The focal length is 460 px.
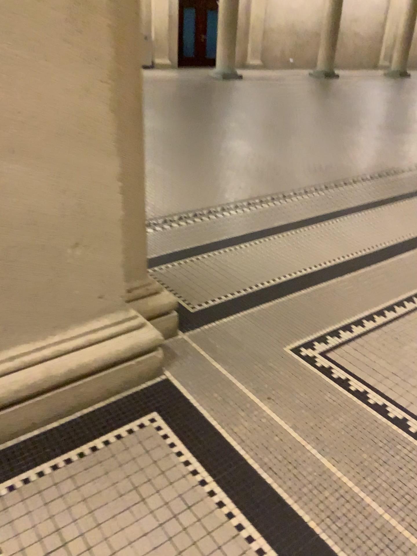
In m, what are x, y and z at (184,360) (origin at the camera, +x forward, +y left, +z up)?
(1.77, 0.09, -0.34)

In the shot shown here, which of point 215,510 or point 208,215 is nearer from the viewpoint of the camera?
point 215,510

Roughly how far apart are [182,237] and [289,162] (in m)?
2.12

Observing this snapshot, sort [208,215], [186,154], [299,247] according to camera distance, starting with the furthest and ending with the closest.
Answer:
1. [186,154]
2. [208,215]
3. [299,247]

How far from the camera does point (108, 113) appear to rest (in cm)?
129

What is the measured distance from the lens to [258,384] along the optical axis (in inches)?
65.9

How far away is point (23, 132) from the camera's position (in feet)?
3.85

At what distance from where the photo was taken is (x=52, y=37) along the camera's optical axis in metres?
1.13

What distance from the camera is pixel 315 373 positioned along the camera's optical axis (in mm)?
1741

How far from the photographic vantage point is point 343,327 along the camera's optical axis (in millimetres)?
2023

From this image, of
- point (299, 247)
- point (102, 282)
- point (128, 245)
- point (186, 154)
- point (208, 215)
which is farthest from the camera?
point (186, 154)

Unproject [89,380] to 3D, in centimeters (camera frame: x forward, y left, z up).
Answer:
(151, 39, -35)

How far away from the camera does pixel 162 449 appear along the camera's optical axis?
1.39 meters

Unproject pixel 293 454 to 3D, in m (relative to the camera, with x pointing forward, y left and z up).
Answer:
(1.40, -0.26, -0.55)

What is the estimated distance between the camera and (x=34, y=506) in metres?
1.21

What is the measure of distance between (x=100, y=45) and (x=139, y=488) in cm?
119

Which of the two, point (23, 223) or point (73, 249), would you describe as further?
point (73, 249)

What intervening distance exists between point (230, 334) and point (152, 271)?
66 cm

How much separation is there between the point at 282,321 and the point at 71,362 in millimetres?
972

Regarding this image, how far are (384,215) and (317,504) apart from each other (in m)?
2.58

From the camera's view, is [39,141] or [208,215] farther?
[208,215]

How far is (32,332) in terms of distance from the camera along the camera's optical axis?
1.41 meters

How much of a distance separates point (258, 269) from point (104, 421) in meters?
1.29
